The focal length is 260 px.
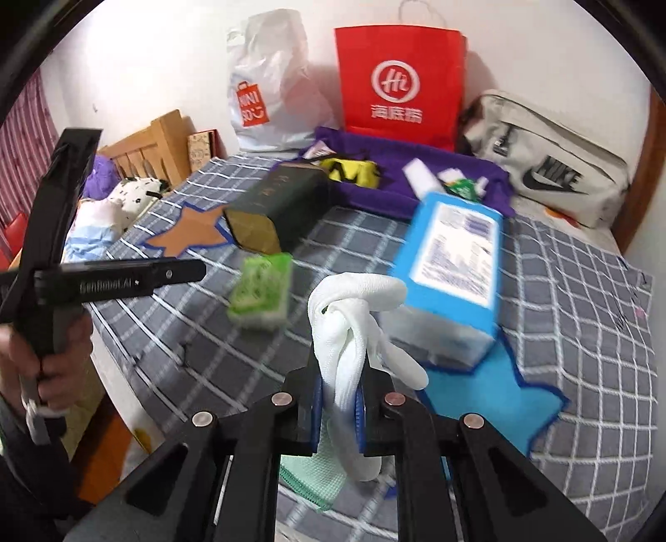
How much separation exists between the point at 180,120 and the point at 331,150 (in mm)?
755

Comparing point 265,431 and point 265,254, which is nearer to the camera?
point 265,431

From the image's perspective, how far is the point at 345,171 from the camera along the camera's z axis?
0.38 metres

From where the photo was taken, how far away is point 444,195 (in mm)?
249

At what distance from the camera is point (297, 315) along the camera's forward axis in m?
0.23

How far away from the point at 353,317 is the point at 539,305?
238mm

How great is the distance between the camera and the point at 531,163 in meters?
0.31

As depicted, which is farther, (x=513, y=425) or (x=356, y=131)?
(x=356, y=131)

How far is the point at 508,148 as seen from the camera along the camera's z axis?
327 millimetres

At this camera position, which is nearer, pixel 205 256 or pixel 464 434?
pixel 464 434

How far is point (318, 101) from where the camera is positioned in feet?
1.40

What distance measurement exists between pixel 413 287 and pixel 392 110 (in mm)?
390

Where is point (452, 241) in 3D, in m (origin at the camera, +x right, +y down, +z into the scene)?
(0.098, -0.036, 0.203)

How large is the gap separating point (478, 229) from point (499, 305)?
80 mm

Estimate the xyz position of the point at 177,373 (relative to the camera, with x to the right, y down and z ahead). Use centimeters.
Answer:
(-15.2, 8.5, 19.7)

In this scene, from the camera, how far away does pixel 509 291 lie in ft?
0.76

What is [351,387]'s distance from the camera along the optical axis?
95 millimetres
